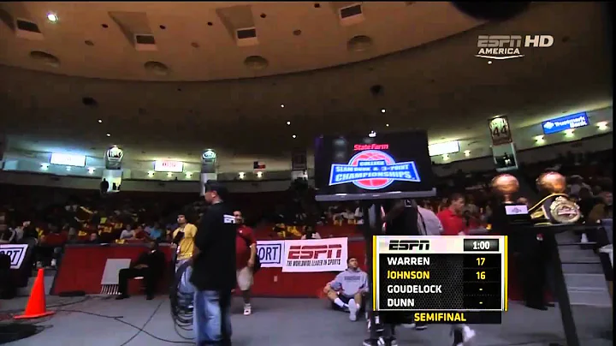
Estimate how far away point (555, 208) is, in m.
2.580
